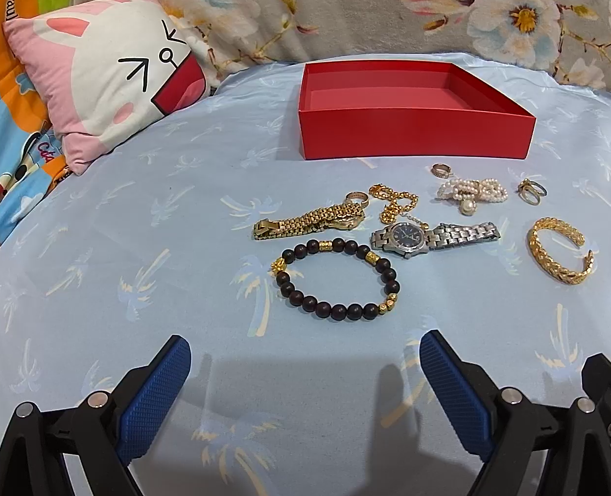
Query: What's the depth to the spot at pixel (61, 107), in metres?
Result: 0.316 m
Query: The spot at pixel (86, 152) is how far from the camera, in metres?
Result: 0.361 m
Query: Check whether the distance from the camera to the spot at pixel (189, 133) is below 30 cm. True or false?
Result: False
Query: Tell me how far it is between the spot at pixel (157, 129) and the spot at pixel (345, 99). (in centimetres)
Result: 30.2 cm
